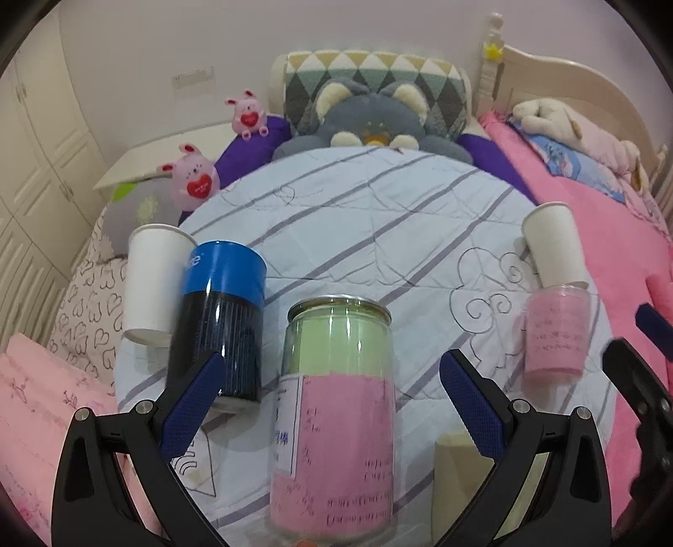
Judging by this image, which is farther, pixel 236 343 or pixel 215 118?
pixel 215 118

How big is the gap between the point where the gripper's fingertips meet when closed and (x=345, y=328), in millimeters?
12

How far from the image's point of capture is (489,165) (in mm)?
594

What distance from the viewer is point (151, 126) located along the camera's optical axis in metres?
1.01

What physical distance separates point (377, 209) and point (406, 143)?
1.821 feet

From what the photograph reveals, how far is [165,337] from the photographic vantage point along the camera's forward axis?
164 millimetres

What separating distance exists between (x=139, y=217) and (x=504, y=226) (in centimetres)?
106.8

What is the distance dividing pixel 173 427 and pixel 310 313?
0.311 ft

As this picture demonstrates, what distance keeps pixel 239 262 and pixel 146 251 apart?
0.278ft

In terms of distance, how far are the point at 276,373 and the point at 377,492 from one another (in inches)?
4.44

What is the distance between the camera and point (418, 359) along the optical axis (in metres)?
0.18

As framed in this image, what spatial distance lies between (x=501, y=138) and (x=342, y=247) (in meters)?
0.93

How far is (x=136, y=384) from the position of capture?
16.6cm

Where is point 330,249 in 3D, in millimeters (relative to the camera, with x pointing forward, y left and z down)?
(243, 0, -26)

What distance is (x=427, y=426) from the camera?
15.3 centimetres

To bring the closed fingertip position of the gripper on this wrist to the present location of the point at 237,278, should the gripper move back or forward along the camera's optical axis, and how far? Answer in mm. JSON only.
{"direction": "forward", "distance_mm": 34}

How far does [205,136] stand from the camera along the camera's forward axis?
0.99 meters

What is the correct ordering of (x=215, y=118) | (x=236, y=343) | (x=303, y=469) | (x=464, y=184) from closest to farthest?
(x=303, y=469) < (x=236, y=343) < (x=464, y=184) < (x=215, y=118)

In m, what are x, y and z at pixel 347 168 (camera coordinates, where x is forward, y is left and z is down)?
(0.318, -0.022, -0.140)

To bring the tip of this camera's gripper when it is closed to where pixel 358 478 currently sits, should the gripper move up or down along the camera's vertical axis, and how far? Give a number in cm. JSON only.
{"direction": "down", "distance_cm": 5.7}

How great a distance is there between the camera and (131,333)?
0.15 m

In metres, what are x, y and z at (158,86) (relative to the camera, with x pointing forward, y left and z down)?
(0.813, 0.862, -0.956)

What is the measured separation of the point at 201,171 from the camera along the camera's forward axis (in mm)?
457

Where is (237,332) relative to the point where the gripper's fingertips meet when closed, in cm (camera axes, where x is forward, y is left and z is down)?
(1.8, 5.6, -0.1)

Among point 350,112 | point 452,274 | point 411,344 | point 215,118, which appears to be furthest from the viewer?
point 215,118

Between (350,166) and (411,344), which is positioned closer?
(411,344)

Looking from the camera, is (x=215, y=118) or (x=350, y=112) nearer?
(x=350, y=112)
